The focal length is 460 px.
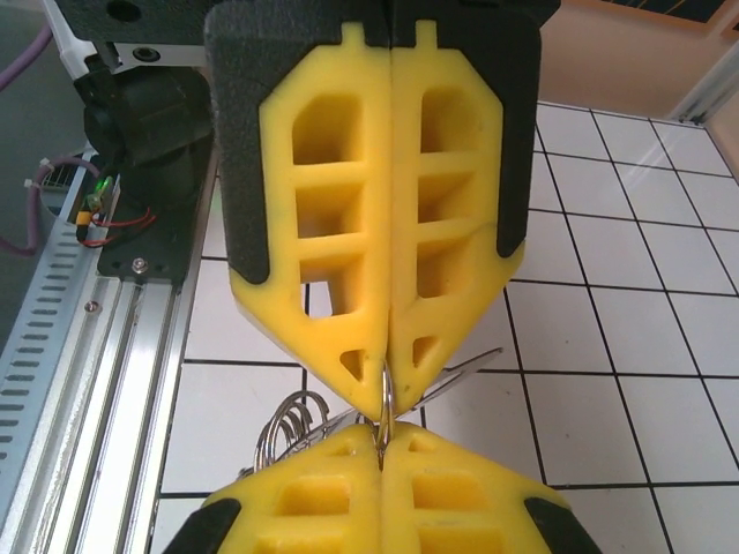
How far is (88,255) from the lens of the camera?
39.5 cm

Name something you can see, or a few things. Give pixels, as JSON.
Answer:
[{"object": "keyring", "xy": [387, 398]}]

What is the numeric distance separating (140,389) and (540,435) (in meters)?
0.333

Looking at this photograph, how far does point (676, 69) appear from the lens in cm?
69.6

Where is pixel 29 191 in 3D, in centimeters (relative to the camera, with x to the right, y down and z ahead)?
(-30.5, -8.1, 40.5)

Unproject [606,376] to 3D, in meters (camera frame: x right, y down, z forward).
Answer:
(0.230, 0.092, 0.438)

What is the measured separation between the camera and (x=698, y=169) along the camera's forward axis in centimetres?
64.2

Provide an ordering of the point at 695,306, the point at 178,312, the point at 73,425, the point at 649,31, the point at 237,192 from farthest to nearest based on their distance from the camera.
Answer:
the point at 649,31 > the point at 695,306 > the point at 178,312 > the point at 73,425 > the point at 237,192

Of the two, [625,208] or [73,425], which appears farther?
[625,208]

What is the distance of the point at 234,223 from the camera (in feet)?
0.216

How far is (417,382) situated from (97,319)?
1.210 ft

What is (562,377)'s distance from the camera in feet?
1.404

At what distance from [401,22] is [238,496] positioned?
0.237 ft

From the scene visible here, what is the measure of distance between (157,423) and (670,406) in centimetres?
45.9

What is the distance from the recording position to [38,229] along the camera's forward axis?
39.9cm

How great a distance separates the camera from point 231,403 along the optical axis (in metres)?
0.358

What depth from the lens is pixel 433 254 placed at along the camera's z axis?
0.085 metres

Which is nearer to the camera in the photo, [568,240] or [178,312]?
[178,312]
